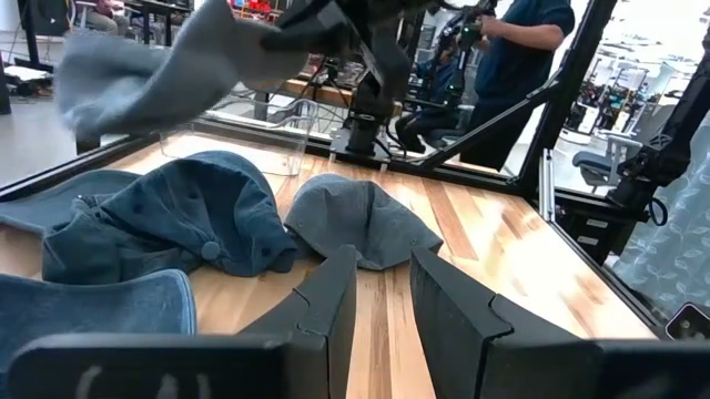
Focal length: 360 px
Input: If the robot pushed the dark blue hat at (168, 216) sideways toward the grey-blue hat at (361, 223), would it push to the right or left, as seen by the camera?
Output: Right
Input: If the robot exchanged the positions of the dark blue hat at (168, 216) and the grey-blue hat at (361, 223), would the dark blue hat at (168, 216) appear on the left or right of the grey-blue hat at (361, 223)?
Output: Right
